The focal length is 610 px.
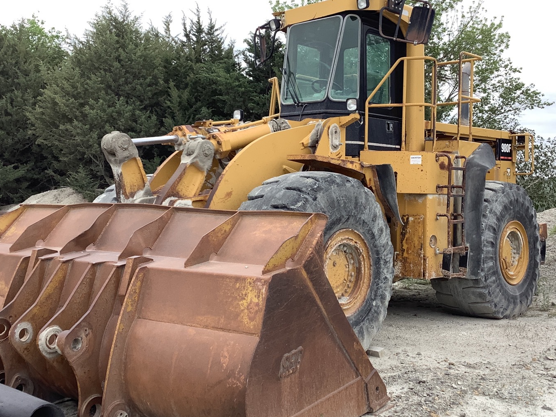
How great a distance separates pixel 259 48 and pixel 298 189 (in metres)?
3.10

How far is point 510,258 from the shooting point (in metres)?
7.26

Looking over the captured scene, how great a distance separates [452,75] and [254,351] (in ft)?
45.7

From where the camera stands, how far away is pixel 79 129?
1749cm

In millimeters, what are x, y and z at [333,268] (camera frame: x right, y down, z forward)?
(439, 473, 4861)

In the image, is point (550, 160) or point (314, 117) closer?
point (314, 117)

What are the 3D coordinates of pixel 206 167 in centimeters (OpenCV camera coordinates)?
(-63, -36, 537)

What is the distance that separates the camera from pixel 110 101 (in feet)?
57.5

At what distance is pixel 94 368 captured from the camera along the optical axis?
11.1ft

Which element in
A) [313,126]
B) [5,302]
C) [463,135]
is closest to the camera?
[5,302]

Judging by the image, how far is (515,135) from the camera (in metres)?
8.62

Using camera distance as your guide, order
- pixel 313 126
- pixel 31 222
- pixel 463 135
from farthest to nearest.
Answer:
1. pixel 463 135
2. pixel 313 126
3. pixel 31 222

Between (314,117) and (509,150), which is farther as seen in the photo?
(509,150)

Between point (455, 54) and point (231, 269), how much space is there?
61.3ft

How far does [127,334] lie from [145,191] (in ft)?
8.44

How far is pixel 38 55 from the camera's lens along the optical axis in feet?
72.9

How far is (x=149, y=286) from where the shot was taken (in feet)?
11.2

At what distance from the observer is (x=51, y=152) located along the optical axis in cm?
2041

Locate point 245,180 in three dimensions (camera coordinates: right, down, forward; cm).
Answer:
(-28, -24, 516)

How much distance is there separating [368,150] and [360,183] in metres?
1.19

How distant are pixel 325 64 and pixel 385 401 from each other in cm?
366

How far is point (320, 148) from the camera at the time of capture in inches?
219

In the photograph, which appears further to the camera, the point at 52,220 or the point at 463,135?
the point at 463,135
